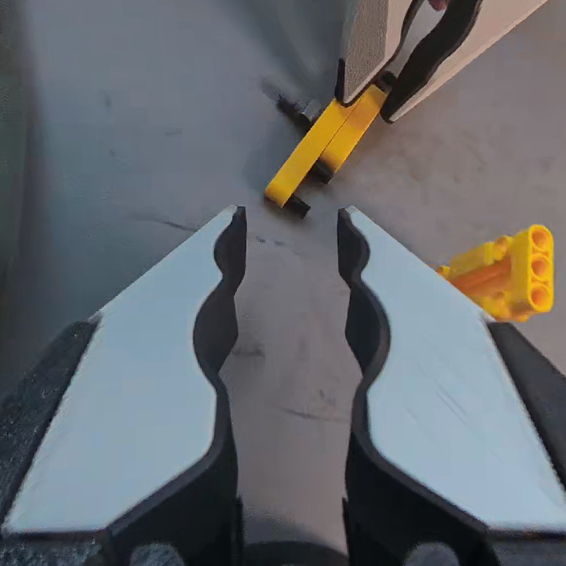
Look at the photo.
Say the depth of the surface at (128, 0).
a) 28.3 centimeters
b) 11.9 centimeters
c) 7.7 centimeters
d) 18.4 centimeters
d
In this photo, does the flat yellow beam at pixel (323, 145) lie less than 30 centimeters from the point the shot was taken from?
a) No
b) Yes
b
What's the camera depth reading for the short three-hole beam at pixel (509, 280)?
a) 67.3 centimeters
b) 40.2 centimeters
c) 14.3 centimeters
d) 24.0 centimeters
c
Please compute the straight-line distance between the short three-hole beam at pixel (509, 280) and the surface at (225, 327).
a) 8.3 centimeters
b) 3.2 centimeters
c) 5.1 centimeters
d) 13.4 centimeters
a
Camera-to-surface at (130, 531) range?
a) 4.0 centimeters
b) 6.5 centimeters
b
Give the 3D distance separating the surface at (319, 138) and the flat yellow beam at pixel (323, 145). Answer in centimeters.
0.3 centimeters
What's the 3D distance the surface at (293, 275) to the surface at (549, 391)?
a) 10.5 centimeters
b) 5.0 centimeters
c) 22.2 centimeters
a
